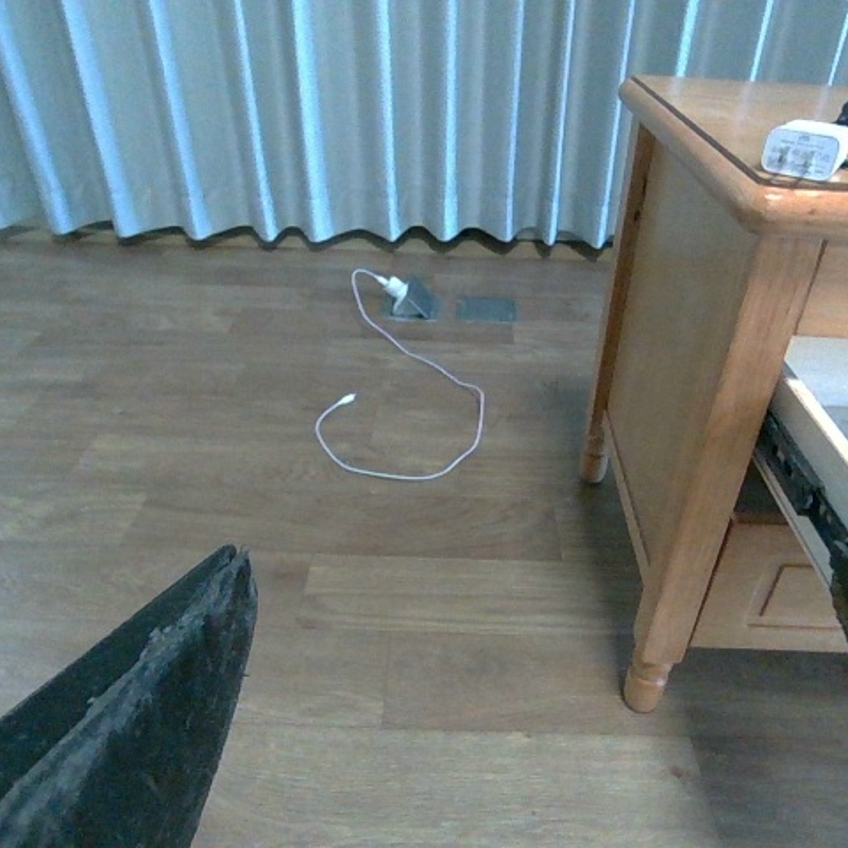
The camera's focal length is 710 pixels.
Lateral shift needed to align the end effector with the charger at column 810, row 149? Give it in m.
right by 0.177
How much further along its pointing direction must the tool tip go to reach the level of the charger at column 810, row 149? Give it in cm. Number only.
32.3
